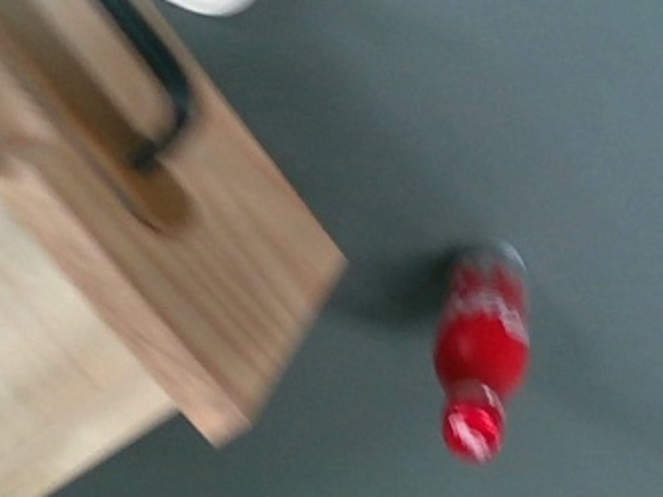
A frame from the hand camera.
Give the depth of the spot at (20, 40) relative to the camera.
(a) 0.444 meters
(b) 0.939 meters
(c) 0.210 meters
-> c
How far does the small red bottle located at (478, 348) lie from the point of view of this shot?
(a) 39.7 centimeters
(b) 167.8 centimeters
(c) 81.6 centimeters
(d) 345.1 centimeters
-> a
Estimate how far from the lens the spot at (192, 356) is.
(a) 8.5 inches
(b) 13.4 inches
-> a
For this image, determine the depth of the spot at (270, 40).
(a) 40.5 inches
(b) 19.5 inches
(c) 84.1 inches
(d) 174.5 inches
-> b
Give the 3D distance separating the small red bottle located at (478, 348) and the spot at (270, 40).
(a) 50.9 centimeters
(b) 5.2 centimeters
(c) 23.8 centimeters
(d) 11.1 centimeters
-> c
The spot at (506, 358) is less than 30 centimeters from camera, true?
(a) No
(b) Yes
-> a
